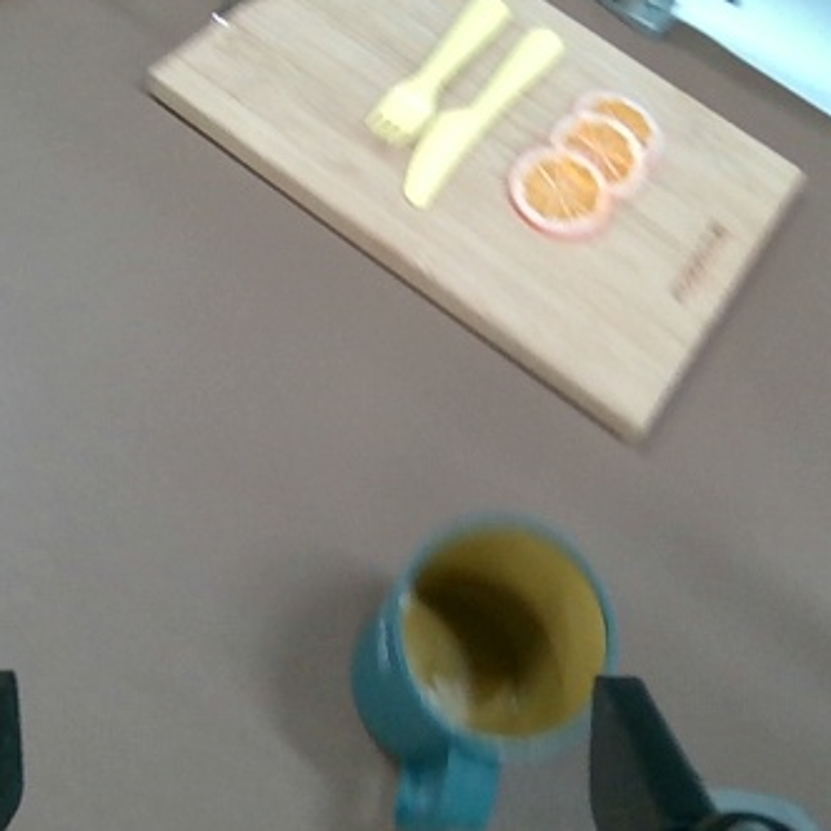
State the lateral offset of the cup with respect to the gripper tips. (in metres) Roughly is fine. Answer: 0.06 m right
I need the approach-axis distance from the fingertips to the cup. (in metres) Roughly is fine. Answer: 0.24 m
